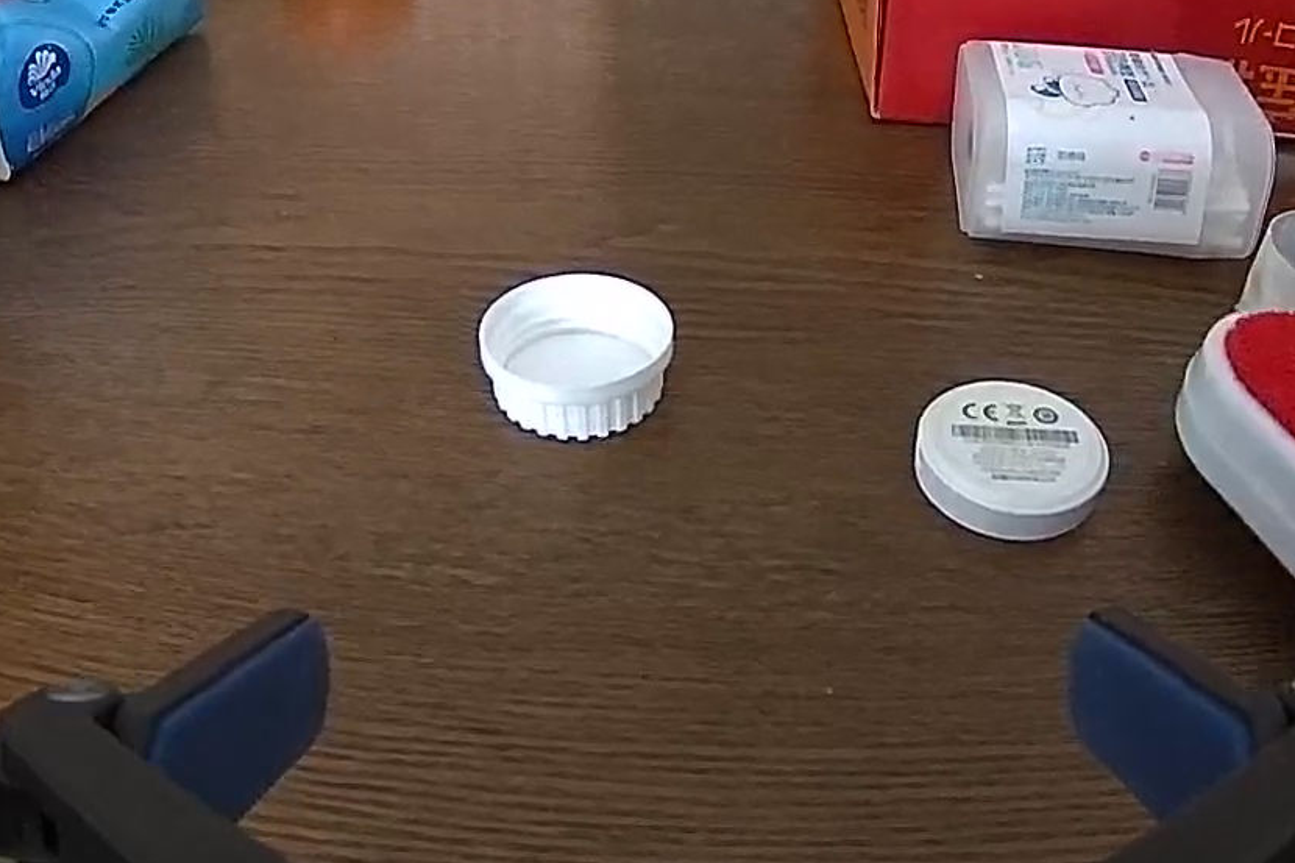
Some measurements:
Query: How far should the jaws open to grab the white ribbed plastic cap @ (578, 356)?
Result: roughly 4.1 centimetres
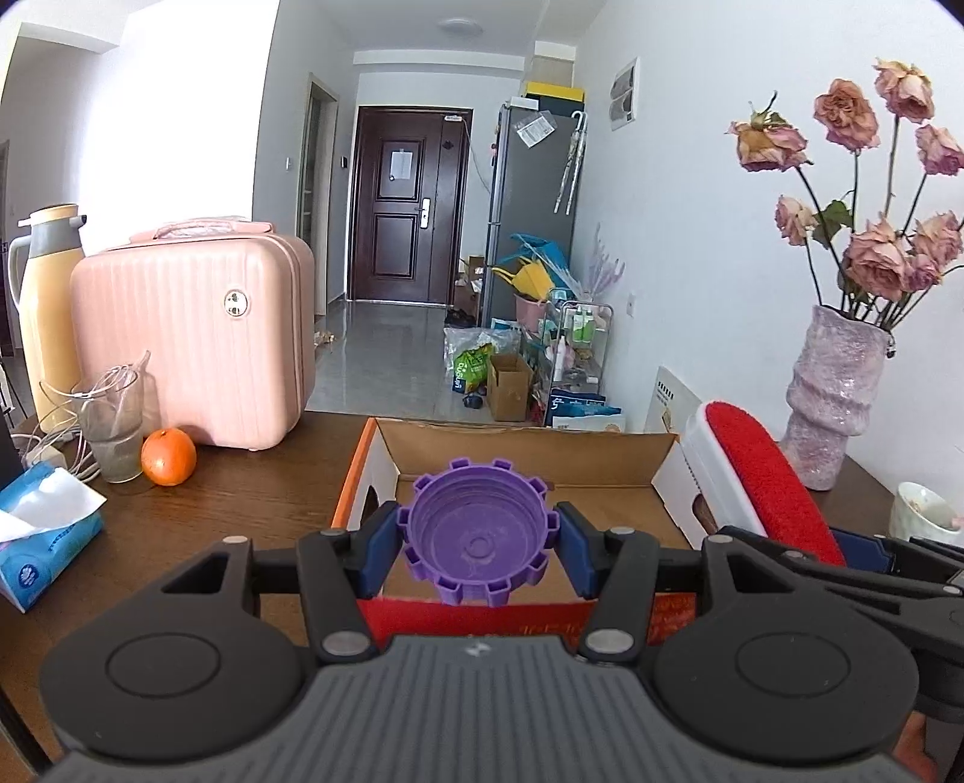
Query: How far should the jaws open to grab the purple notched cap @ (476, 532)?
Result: roughly 4.6 centimetres
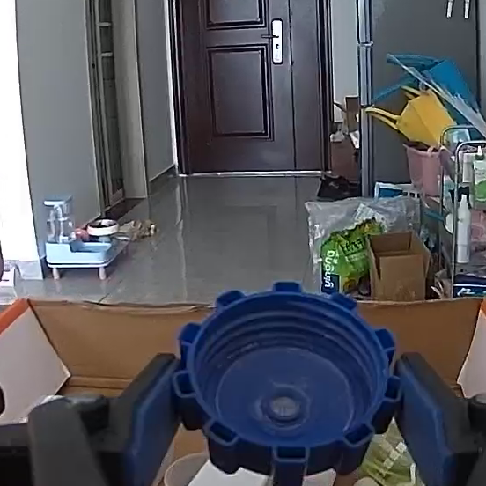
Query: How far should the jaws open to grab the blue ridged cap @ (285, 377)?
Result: roughly 4.5 centimetres
